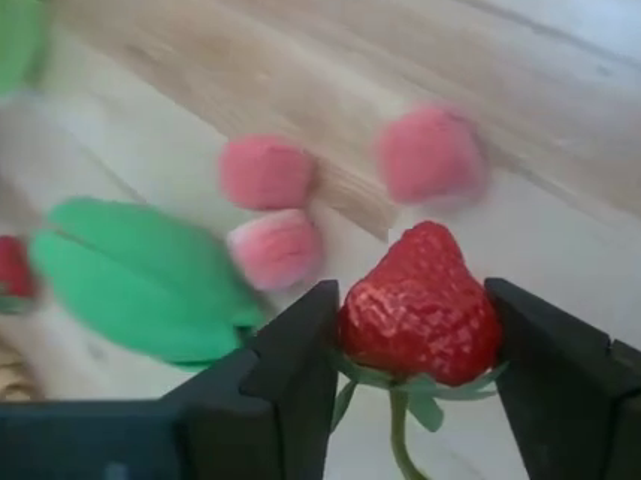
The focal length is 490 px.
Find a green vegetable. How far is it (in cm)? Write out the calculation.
Position in the image: (136, 268)
Opposite edges: (121, 345), (172, 219)
Span in pixels = sqrt((172 - 121)^2 + (345 - 219)^2) = 136 px
Physical span ≈ 4.5 cm
Distance = focal length * physical span / span in pixels = 490 * 4.5 / 136 = 16.2 cm
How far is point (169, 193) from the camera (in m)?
0.20
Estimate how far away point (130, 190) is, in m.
0.21
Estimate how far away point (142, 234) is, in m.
0.16
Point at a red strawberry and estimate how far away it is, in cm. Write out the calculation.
Position in the image: (419, 325)
Opposite edges: (350, 358), (478, 282)
Span in pixels = sqrt((478 - 350)^2 + (358 - 282)^2) = 149 px
Physical span ≈ 2.9 cm
Distance = focal length * physical span / span in pixels = 490 * 2.9 / 149 = 9.5 cm
